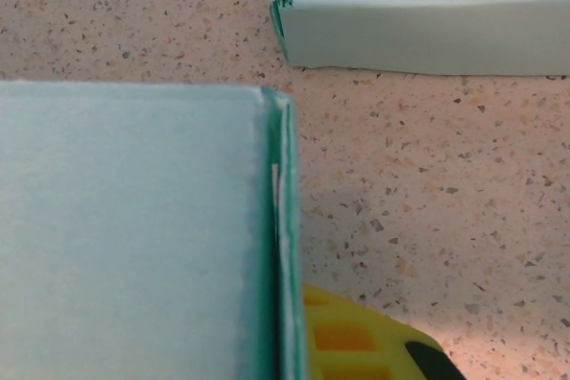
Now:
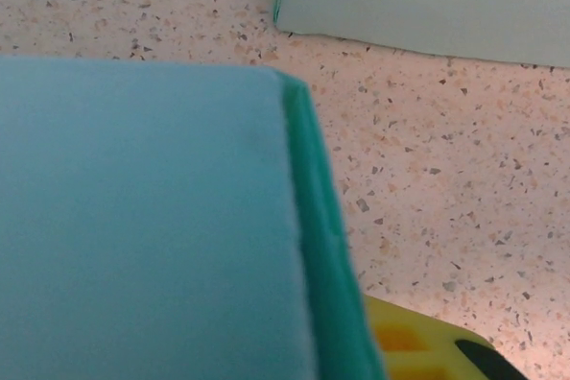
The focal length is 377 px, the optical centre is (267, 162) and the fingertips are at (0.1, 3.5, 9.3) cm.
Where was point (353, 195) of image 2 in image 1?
[367, 215]
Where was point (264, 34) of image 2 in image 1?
[280, 70]
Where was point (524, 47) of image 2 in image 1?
[542, 60]
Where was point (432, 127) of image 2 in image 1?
[447, 146]
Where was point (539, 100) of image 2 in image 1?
out of view
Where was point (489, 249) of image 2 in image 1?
[518, 271]
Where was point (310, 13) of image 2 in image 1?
[314, 50]
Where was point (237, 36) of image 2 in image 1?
[256, 75]
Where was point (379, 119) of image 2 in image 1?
[391, 141]
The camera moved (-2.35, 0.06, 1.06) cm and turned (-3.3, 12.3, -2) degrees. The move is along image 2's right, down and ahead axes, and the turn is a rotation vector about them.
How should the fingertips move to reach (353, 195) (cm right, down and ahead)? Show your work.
Same point in image 1: (367, 215)
Lens distortion: small
Without the rotation = (367, 215) rotated by (3.3, -12.3, 2) degrees = (282, 194)
Disparity in x = 282 - 353 = -71 px
Pixels from centre = 282 - 267 = 15 px
Depth = (focal length * move right - pixels from centre * move ahead) / disparity = (377 * (-2.35) - 15 * 1.06) / (-71) = (-885.95 - 15.9) / (-71) = -901.85 / (-71) = 12.7 cm
Right of the camera = (x - centre x) * depth / focal length = (353 - 267) * 12.7 / 377 = 2.9 cm
Down from the camera = (y - centre y) * depth / focal length = (195 - 162) * 12.7 / 377 = 1.1 cm
Offset = (right, down, depth) - fingertips = (2.9, 1.1, 12.7) - (0.1, 3.5, 9.3) = (2.8, -2.4, 3.4) cm
Between the fingers? no
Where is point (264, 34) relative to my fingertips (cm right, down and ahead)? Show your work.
Same point in image 1: (280, 70)
Lens distortion: small
Without the rotation = (280, 70) rotated by (3.3, -12.3, 2) degrees = (202, 44)
Disparity in x = 202 - 264 = -62 px
Pixels from centre = 202 - 267 = -65 px
Depth = (focal length * move right - pixels from centre * move ahead) / disparity = (377 * (-2.35) - (-65) * 1.06) / (-62) = (-885.95 - (-68.9)) / (-62) = -817.05 / (-62) = 13.2 cm
Right of the camera = (x - centre x) * depth / focal length = (264 - 267) * 13.2 / 377 = -0.1 cm
Down from the camera = (y - centre y) * depth / focal length = (34 - 162) * 13.2 / 377 = -4.5 cm
Offset = (right, down, depth) - fingertips = (-0.1, -4.5, 13.2) - (0.1, 3.5, 9.3) = (-0.2, -8.0, 3.9) cm
Between the fingers? no
